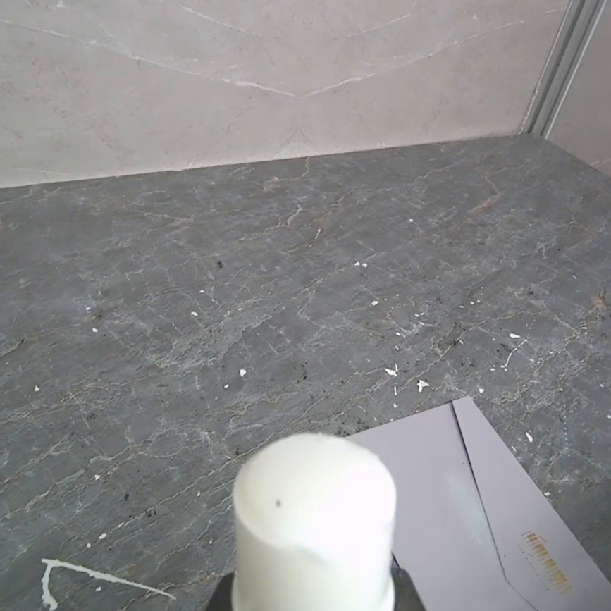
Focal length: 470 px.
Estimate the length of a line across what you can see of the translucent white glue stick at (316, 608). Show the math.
True size ≈ 2.4 cm
Opposite edges: (232, 607), (393, 609)
Apparent size = √((393 - 232)² + (609 - 607)²) = 161 px
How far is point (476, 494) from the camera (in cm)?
29.3
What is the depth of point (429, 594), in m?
0.249
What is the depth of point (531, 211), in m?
0.577
